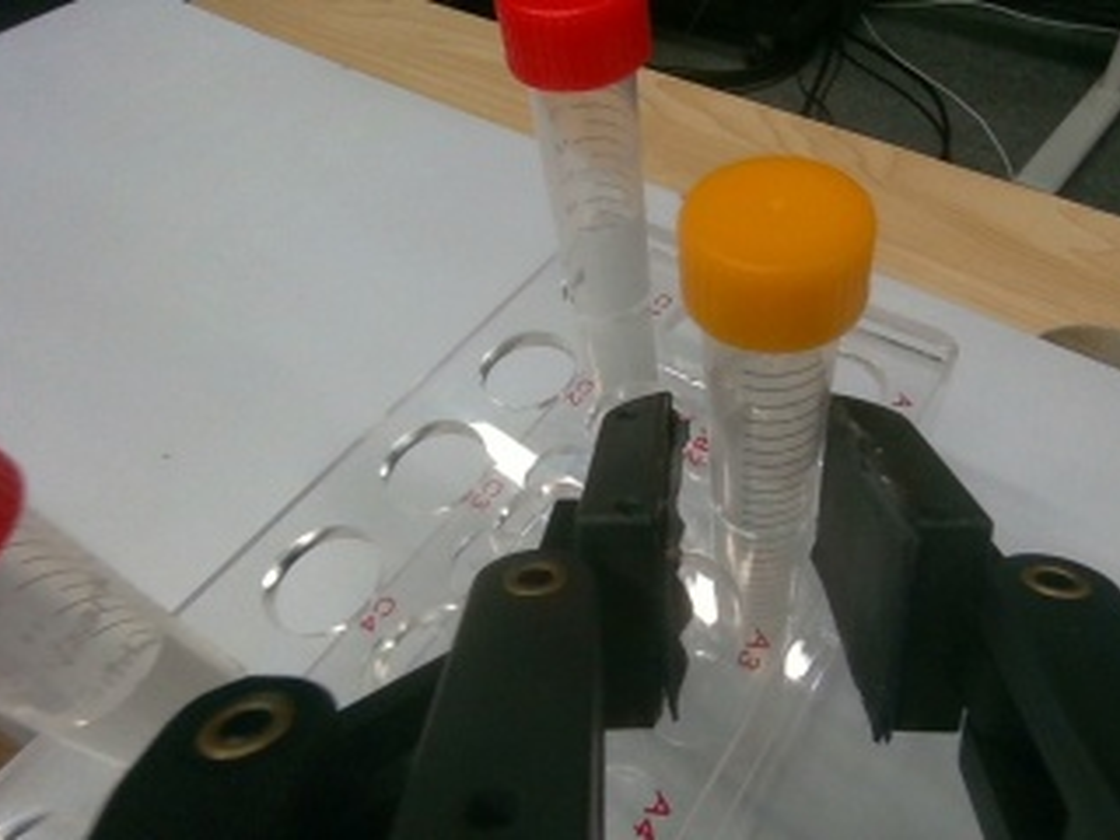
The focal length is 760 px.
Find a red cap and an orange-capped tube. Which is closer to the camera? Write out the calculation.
Red cap: pixel (579, 43), depth: about 10.1 cm
Orange-capped tube: pixel (775, 236), depth: about 7.6 cm
Depths: 7.6 < 10.1
Answer: orange-capped tube
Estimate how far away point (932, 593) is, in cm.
7.4
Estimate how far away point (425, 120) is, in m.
0.32
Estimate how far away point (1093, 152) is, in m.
1.28
